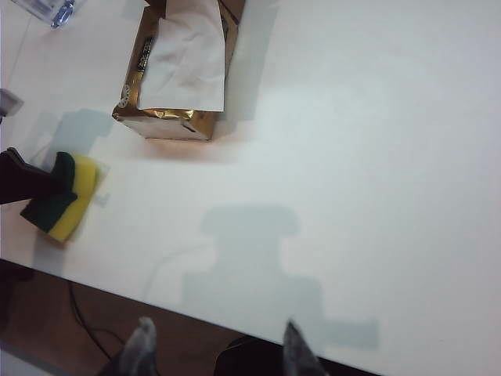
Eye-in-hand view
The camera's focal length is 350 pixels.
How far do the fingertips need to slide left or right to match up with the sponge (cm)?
Left: 23.9 cm

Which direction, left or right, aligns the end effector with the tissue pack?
Left

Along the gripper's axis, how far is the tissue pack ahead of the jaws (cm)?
28.3 cm

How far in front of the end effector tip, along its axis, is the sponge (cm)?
28.8 cm

